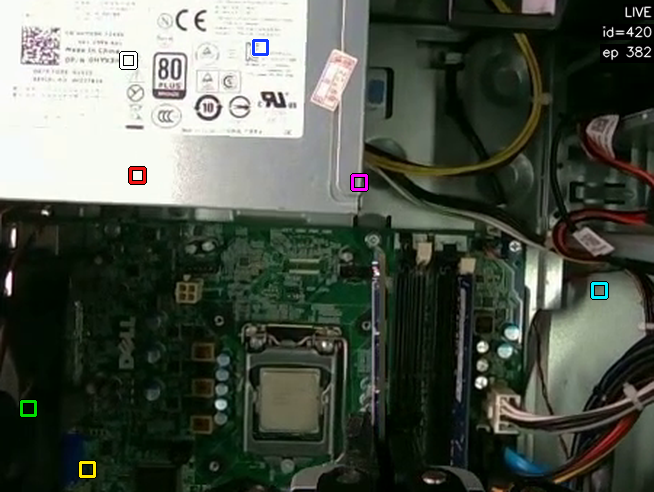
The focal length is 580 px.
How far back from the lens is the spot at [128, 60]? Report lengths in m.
0.149
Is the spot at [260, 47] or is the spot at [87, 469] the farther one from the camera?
spot at [87, 469]
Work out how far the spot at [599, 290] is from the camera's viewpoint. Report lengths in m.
0.310
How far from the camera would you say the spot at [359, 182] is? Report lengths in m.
0.151
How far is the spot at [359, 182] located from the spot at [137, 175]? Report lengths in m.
0.058
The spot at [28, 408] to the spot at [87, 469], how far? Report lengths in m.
0.085
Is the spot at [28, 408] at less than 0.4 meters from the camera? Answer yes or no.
Yes.
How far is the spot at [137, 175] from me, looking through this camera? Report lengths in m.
0.152
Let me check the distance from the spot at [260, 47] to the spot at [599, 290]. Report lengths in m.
0.244
